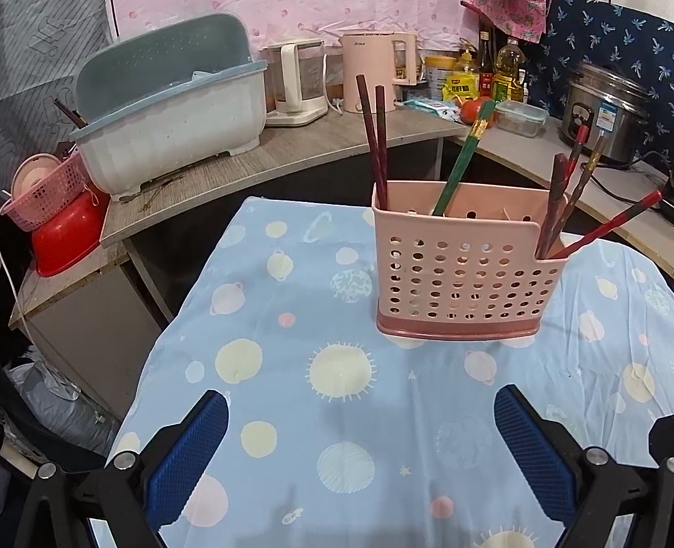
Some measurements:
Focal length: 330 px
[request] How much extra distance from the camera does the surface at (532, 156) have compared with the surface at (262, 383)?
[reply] 32.7 centimetres.
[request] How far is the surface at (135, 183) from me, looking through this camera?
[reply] 54.3 centimetres.
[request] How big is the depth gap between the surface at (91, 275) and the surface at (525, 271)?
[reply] 25.8 centimetres.
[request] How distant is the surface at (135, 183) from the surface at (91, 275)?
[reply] 20.1 centimetres.
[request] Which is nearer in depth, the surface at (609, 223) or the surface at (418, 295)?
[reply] The surface at (609, 223).
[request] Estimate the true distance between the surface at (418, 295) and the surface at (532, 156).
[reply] 58.5 centimetres.
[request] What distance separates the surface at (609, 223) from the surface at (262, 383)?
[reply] 35.5 centimetres.
